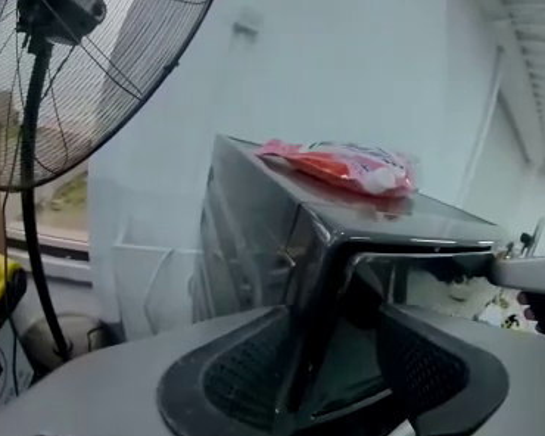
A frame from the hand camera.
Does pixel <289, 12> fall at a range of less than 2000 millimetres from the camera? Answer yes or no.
yes

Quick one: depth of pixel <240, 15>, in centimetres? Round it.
59 centimetres

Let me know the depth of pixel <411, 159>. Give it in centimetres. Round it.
31 centimetres

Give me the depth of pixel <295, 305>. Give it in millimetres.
106 millimetres

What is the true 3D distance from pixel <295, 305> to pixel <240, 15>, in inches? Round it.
34 inches

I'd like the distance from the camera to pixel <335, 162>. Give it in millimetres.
221 millimetres

